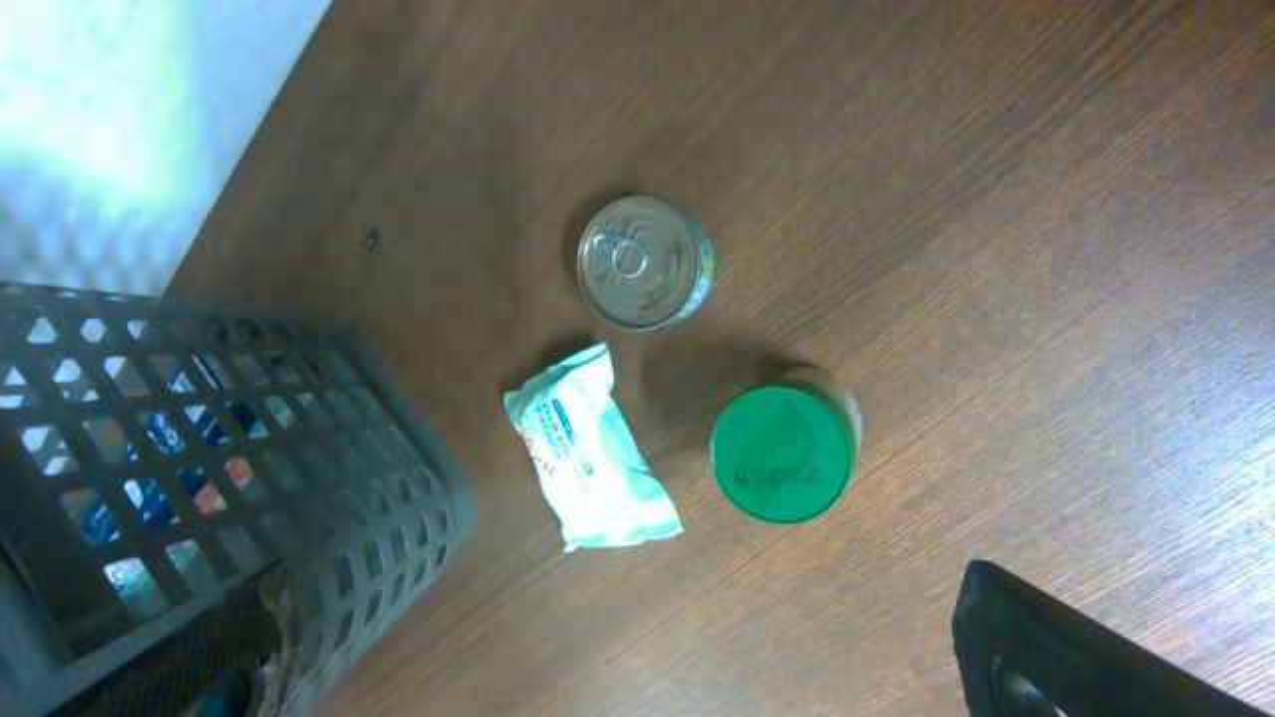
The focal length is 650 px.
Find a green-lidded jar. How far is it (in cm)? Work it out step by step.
Location: (785, 445)
Edge pixels: (761, 387), (818, 512)
Size in the image = sqrt((818 - 761)^2 + (512 - 387)^2) = 137 px
Physical size ≈ 6.2 cm
Distance = focal length * physical size / size in the image = 650 * 6.2 / 137 = 29.4 cm
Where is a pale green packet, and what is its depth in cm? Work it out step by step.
Location: (604, 490)
Edge pixels: (552, 368), (626, 544)
Size in the image = sqrt((626 - 552)^2 + (544 - 368)^2) = 191 px
Physical size ≈ 11.6 cm
Distance = focal length * physical size / size in the image = 650 * 11.6 / 191 = 39.5 cm
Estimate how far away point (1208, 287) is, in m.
0.297
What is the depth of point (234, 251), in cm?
54.0
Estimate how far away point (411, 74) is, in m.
0.454
